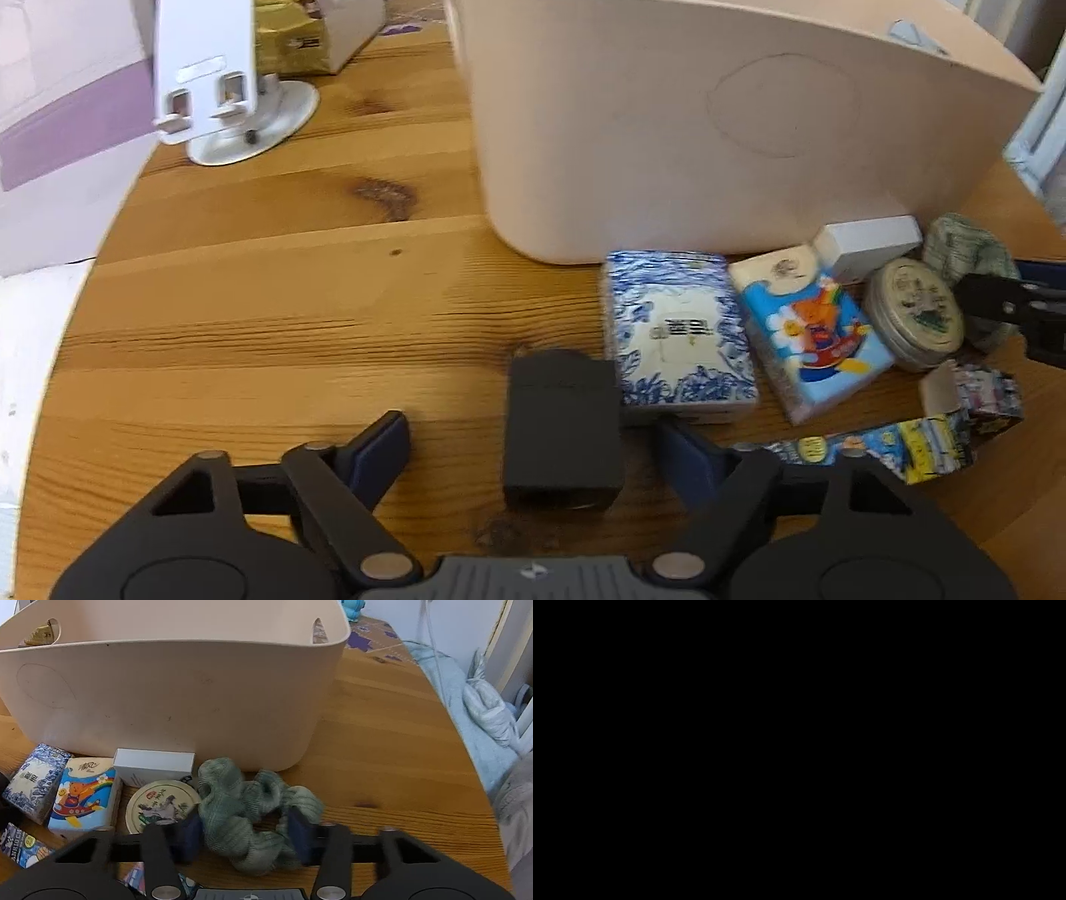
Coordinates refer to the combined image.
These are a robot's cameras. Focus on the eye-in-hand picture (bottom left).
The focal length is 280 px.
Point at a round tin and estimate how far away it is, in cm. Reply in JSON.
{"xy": [163, 806], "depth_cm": 17.2}
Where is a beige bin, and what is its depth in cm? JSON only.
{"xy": [163, 694], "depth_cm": 14.7}
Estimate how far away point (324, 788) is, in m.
0.22
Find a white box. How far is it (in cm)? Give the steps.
Position in the image: (153, 765)
Endpoints: (152, 782), (154, 750)
Size in the image = sqrt((154 - 152)^2 + (782 - 750)^2) = 32 px
True size ≈ 2.2 cm
Distance from the camera = focal length * true size / size in the image = 280 * 2.2 / 32 = 19.2 cm
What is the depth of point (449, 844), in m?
0.18
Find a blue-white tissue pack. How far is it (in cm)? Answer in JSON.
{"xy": [38, 780], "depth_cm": 17.2}
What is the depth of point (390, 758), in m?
0.24
